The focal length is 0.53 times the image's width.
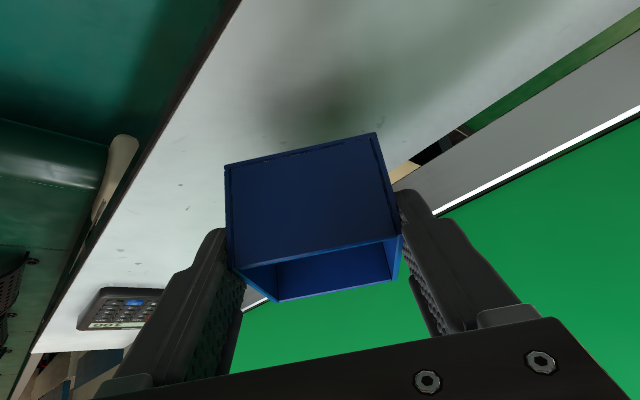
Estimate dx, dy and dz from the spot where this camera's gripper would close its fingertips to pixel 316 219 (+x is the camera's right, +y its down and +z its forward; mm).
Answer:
(0, -8, -15)

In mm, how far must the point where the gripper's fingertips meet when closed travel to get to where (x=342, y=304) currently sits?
165

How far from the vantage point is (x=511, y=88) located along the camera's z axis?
0.668 ft

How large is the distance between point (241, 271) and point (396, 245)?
6.4 centimetres

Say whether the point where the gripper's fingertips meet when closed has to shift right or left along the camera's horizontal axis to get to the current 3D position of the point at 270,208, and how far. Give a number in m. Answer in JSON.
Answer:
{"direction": "left", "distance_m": 0.019}

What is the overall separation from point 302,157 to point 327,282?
0.078 metres

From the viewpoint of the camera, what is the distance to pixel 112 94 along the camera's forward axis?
1.807 ft

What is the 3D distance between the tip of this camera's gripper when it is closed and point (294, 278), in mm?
55

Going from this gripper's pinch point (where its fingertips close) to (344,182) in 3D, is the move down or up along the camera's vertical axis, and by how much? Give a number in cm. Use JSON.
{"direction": "up", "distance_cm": 2.3}

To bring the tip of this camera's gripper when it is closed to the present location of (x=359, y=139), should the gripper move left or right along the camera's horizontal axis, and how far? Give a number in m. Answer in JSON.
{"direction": "right", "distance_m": 0.019}

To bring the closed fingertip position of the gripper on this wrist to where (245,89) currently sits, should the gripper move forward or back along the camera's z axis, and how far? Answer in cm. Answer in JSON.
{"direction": "forward", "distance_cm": 2.1}

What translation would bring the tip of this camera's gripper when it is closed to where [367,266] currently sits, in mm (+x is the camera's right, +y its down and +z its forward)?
(28, 21, 41)

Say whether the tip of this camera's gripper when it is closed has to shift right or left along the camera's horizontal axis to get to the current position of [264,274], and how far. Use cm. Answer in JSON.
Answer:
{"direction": "left", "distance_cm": 2.7}

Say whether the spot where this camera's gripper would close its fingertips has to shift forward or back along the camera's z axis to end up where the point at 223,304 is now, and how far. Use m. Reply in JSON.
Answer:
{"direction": "back", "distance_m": 0.030}

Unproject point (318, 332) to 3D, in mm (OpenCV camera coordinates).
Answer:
(-1, 120, 315)

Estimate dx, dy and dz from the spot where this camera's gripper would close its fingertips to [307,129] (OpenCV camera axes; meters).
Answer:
(-0.006, -0.058, 0.055)

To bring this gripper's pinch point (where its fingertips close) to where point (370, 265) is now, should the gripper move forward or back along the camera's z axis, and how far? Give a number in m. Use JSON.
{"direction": "forward", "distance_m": 0.041}

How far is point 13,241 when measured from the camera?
0.586 m

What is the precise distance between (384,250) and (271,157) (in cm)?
8.6

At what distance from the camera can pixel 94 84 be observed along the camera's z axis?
1.738 feet
